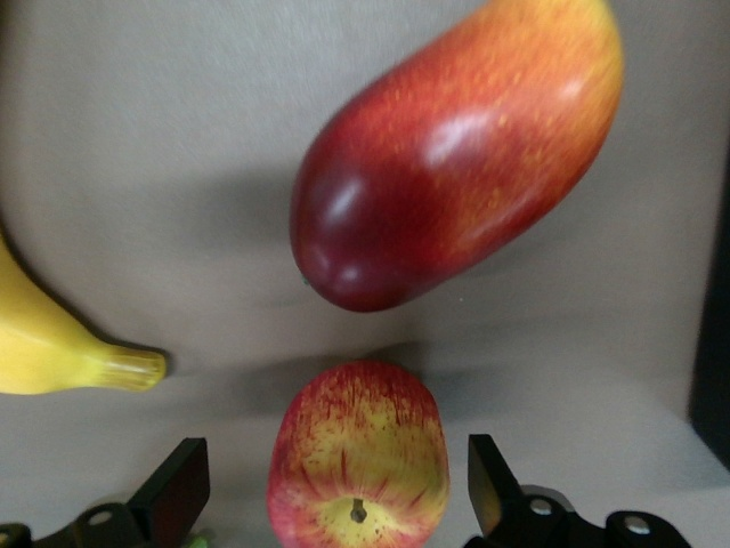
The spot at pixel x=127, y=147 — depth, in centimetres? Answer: 16.4 centimetres, roughly.
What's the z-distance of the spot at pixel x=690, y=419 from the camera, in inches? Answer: Estimated at 8.8 inches.
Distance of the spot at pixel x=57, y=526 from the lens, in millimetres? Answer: That's 238 millimetres.
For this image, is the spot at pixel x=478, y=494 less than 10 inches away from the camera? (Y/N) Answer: Y.
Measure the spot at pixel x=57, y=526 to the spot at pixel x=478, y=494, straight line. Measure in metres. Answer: About 0.237 metres, straight-line.
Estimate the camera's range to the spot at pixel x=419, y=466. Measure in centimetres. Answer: The depth is 16.0 centimetres.
